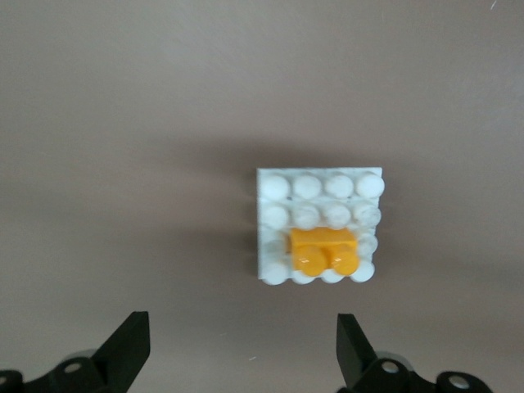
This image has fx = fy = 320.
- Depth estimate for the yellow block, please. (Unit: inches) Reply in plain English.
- 12.1 inches, roughly.
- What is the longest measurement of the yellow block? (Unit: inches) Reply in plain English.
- Probably 2.5 inches.
